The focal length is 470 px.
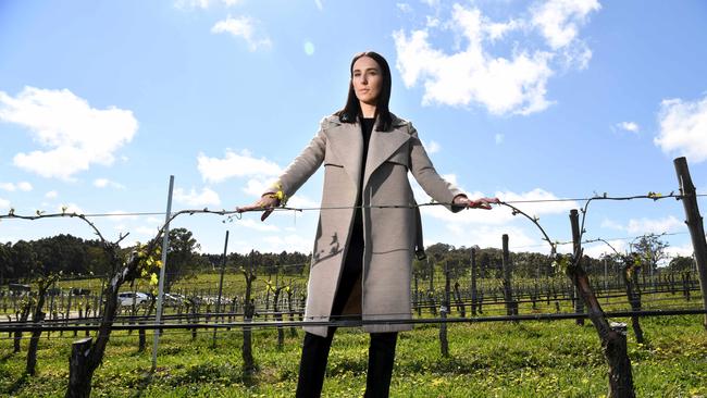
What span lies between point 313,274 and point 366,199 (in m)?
0.46

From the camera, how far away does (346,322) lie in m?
2.15

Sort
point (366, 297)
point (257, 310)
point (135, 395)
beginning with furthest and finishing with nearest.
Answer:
point (257, 310)
point (135, 395)
point (366, 297)

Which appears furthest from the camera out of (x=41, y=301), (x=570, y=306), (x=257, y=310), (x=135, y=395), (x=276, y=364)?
(x=570, y=306)

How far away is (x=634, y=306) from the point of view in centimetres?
1108

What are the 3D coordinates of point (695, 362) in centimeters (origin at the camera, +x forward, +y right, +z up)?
(646, 475, -227)

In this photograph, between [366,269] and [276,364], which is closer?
[366,269]

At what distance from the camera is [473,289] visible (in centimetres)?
1587

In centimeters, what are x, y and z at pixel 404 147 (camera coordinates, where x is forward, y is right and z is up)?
(252, 27, 28)

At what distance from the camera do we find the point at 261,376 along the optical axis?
7.22 m

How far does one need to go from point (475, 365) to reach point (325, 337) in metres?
5.81

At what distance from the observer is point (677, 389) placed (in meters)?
4.83

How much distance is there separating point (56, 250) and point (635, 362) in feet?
185

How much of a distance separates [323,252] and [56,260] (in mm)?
57111

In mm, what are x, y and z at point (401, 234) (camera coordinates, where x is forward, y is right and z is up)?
(2320, 242, -176)

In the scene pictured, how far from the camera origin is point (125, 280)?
11.5 feet

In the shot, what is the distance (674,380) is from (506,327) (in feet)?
22.2

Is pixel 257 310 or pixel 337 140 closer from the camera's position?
pixel 337 140

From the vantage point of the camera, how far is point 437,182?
255cm

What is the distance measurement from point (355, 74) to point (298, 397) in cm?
174

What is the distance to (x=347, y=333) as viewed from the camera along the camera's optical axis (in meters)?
12.7

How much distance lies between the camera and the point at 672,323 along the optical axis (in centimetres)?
1246
